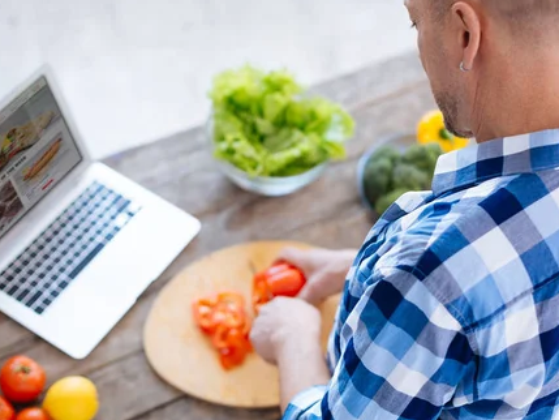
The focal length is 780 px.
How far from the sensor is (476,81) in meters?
0.89

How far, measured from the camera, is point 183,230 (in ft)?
5.02

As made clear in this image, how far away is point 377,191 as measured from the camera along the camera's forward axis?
61.3 inches

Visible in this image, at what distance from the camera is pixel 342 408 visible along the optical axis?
3.05 feet

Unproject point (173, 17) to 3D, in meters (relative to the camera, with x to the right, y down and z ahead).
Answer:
(-0.43, -0.79, 3.20)

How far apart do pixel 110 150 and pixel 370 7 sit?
4.23ft

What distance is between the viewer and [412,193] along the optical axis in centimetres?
100

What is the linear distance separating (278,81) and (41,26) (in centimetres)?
184

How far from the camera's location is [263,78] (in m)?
1.63

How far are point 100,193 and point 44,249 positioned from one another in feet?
0.54

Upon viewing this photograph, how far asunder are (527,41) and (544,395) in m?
0.42

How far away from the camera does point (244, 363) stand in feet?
4.52

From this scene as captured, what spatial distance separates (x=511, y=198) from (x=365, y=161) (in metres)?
0.79

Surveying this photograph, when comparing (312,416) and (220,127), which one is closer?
(312,416)

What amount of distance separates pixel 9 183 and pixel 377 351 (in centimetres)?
85

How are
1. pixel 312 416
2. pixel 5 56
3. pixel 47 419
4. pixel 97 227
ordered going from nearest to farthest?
pixel 312 416, pixel 47 419, pixel 97 227, pixel 5 56

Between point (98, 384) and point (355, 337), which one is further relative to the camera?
point (98, 384)

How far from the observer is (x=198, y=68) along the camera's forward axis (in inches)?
119

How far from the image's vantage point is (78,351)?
136 cm

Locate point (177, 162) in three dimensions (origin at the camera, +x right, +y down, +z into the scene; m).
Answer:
(-0.21, -0.10, 1.65)

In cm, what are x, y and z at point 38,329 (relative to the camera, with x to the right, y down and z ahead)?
(-42, 21, 138)

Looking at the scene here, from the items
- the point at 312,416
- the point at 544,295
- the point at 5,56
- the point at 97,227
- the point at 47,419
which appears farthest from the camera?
the point at 5,56
